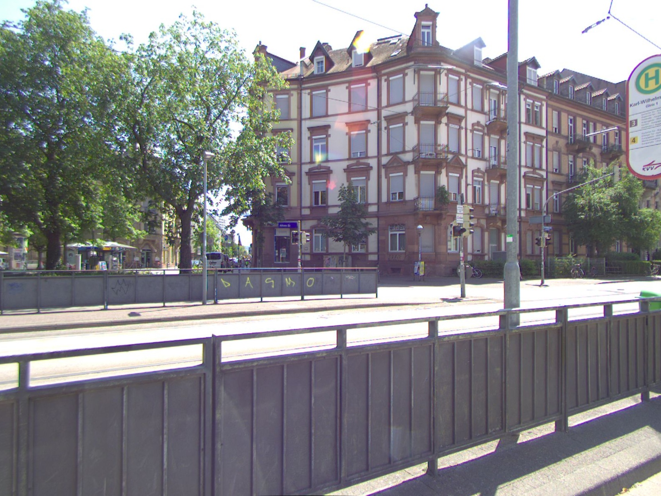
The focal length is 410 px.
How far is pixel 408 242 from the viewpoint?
3063 cm

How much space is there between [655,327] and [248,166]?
17.2 m

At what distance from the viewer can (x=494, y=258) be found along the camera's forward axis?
101 feet

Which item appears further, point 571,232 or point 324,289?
point 571,232

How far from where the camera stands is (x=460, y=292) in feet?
51.2

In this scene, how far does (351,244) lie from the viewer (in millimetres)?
33447

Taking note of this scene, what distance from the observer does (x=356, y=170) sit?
32755 mm

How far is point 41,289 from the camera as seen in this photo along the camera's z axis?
9.29 meters

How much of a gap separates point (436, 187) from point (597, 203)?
547 inches

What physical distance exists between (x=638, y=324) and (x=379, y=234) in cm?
2781

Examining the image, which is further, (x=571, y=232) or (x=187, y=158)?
(x=571, y=232)

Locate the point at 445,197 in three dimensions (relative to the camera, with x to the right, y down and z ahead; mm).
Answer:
(8268, -3526, 29949)

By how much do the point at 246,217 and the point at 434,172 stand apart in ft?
52.3

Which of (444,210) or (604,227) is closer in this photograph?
(444,210)

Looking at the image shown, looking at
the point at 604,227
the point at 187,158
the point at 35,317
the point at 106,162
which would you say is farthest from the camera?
the point at 604,227

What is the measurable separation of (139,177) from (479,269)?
2346 centimetres

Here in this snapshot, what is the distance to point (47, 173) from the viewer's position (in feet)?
63.4

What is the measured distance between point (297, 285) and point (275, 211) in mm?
18065

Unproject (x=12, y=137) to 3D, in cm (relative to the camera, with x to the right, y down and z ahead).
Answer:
(-1245, -417, 1532)

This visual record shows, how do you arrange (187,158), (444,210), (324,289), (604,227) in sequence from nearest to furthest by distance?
1. (324,289)
2. (187,158)
3. (444,210)
4. (604,227)

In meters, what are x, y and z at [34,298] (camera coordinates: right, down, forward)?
(-6.98, 1.15, 9.23)

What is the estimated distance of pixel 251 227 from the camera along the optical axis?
3564cm

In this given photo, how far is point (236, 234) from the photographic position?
2935cm
